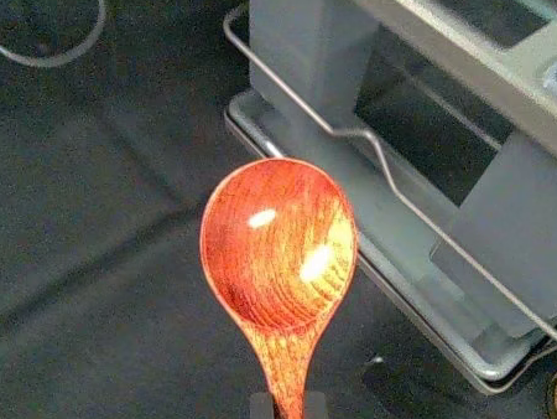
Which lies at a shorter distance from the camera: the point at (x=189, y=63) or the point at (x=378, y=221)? The point at (x=378, y=221)
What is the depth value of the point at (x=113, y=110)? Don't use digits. Three hundred forty-five millimetres
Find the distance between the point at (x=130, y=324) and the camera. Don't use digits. Two hundred sixty-six millimetres
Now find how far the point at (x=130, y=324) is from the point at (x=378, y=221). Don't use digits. One hundred fifty-nine millimetres
